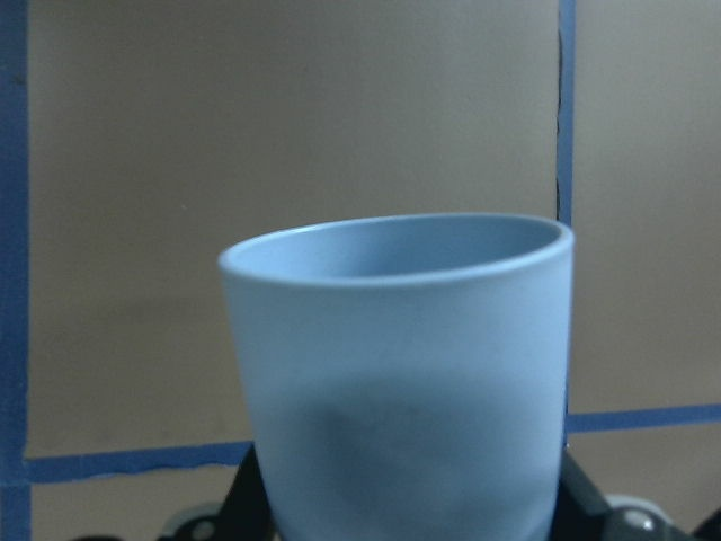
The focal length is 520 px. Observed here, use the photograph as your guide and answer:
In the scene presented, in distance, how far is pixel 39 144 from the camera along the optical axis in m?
0.186

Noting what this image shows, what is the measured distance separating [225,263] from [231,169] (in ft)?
0.165

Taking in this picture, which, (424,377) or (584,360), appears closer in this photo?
(424,377)

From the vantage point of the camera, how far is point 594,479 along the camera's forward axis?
0.271 meters

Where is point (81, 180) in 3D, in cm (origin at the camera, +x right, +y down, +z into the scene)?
(-10.5, -3.2, 19.0)

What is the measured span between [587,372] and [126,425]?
0.699 ft

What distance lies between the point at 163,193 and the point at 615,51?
228 mm

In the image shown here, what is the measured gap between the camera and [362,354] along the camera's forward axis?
104 millimetres

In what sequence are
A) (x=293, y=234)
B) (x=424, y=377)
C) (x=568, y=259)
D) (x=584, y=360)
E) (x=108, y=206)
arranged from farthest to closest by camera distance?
1. (x=584, y=360)
2. (x=568, y=259)
3. (x=108, y=206)
4. (x=293, y=234)
5. (x=424, y=377)

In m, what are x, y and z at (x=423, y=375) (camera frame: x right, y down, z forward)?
(0.012, 0.022, 0.108)

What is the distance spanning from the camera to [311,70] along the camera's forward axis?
0.707 ft

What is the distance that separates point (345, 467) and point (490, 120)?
0.593 ft

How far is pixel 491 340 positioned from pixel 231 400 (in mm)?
121

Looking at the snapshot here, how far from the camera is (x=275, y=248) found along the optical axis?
0.550 feet

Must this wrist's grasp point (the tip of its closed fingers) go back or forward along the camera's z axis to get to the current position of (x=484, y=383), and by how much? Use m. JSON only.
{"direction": "back", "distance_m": 0.034}

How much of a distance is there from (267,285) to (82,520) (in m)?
0.150

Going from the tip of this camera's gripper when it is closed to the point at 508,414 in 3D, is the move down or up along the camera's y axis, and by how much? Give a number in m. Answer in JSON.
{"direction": "up", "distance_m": 0.021}

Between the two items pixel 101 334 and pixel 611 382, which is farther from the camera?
pixel 611 382

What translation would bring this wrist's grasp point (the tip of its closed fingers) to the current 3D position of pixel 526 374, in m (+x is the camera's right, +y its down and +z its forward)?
(0.039, -0.026, 0.004)

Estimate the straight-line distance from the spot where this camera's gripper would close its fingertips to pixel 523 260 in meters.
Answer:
0.080

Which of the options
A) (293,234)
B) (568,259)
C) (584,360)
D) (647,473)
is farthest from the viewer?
(647,473)

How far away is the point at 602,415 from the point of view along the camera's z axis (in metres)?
0.270

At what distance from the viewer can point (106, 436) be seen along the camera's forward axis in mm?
195

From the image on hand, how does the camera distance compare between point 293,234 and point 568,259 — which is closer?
point 293,234

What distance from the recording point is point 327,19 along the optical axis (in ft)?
0.711

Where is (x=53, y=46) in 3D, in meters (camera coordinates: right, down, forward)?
(-0.113, -0.079, 0.186)

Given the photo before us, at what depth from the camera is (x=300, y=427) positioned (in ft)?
0.374
